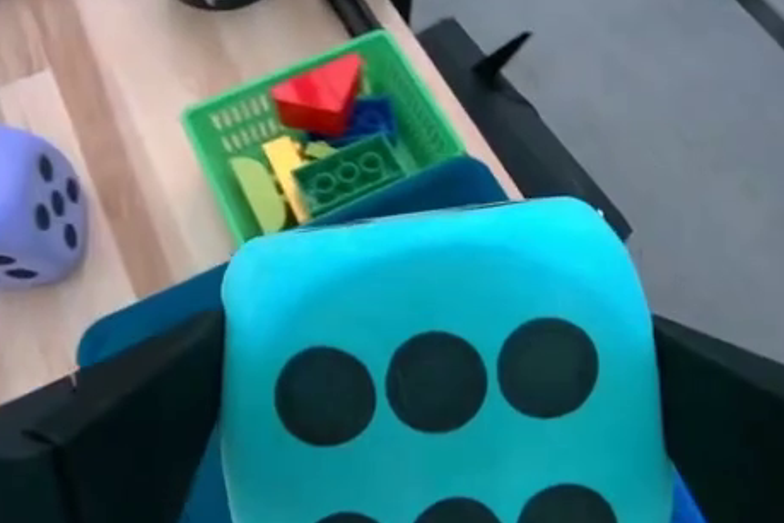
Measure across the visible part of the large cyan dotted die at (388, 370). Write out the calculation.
True size ≈ 7.4 cm
Endpoints: (226, 370), (656, 370)
Size in pixels = 656 - 226 = 430 px
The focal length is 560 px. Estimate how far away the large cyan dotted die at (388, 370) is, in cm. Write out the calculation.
Depth = focal length × true size / size in pixels = 560 × 7.4 / 430 = 9.6 cm
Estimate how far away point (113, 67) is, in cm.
43.7
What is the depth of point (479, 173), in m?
0.339
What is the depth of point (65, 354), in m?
0.354
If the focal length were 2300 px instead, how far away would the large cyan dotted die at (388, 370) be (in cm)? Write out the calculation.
Depth = focal length × true size / size in pixels = 2300 × 7.4 / 430 = 39.6 cm
